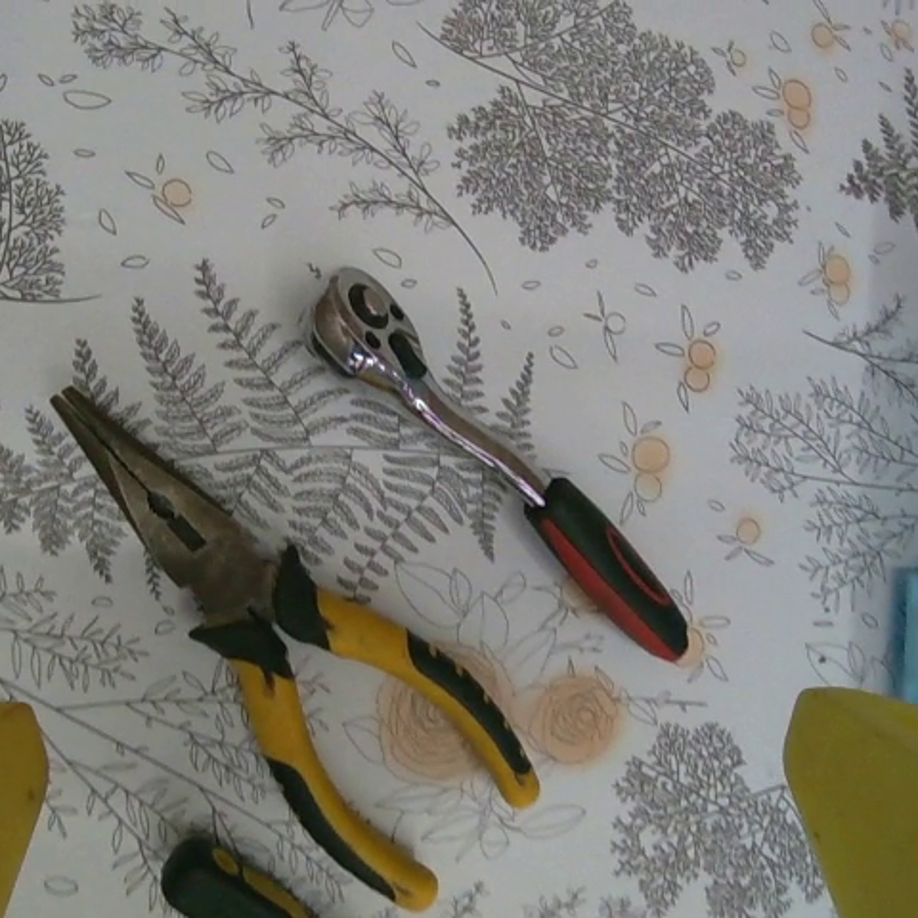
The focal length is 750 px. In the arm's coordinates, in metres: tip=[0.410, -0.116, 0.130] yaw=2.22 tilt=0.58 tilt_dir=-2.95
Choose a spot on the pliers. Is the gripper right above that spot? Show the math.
Pliers: at (247, 588)
Spot straight below the gripper: (306, 621)
Gap right in the picture ~ -0.015 m
Gap up in the picture ~ 0.009 m
Picture right, in the arm's axes = (cos(yaw), sin(yaw)) = (cos(2.22), sin(2.22)) = (-0.605, 0.797)
Picture up, in the arm's axes = (-sin(yaw), cos(yaw)) = (-0.797, -0.605)
Move = gap right * picture right + gap up * picture up = -0.015 * (-0.605, 0.797) + 0.009 * (-0.797, -0.605) = (0.002, -0.017) m
Goal = tip + move = (0.410, -0.116) + (0.002, -0.017) = (0.412, -0.133) m
Length of the move = sqrt(0.002**2 + (-0.017)**2) = 0.017 m
Lined up (within 0.02 m)? 0.017 < 0.02, so yes
